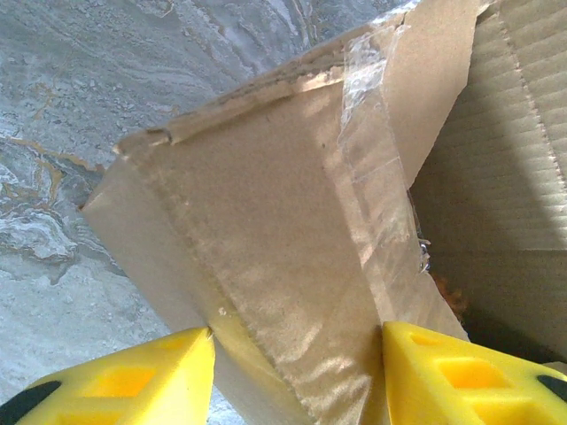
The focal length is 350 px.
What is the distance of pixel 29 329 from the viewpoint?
0.576 ft

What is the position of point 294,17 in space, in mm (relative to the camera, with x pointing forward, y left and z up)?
(269, -5, 152)

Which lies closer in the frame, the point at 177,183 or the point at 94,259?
the point at 177,183

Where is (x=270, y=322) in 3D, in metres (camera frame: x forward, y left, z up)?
(0.076, 0.004, -0.024)

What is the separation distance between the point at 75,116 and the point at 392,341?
0.643ft

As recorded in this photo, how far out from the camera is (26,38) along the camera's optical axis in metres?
0.18

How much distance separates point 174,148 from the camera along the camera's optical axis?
6.5 centimetres

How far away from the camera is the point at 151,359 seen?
7.2cm

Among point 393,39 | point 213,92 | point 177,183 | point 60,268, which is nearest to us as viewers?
point 177,183

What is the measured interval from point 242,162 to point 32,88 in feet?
0.56

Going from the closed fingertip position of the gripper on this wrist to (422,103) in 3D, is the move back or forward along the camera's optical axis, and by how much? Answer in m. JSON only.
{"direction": "forward", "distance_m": 0.020}

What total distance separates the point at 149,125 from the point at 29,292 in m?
0.11

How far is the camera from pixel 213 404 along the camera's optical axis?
0.23m

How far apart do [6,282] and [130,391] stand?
146mm

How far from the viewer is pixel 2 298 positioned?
0.17 m

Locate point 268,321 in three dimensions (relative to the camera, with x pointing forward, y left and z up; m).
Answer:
(0.075, 0.004, -0.024)

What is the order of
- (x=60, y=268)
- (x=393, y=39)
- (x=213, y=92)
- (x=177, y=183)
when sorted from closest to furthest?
(x=177, y=183)
(x=393, y=39)
(x=60, y=268)
(x=213, y=92)

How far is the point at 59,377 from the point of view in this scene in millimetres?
65

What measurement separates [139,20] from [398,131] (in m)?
0.18

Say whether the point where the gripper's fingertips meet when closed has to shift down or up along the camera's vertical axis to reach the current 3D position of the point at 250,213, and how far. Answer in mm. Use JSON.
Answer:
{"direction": "up", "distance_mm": 35}

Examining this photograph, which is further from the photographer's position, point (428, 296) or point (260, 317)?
point (428, 296)

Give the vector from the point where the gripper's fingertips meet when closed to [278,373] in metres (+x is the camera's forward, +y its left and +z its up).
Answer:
(-0.017, 0.003, 0.000)

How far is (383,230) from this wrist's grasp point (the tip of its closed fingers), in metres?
0.04

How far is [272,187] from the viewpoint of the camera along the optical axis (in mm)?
77

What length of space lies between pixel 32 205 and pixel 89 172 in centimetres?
3.2

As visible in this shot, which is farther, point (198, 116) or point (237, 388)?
point (237, 388)

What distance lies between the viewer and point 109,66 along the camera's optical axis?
198 mm
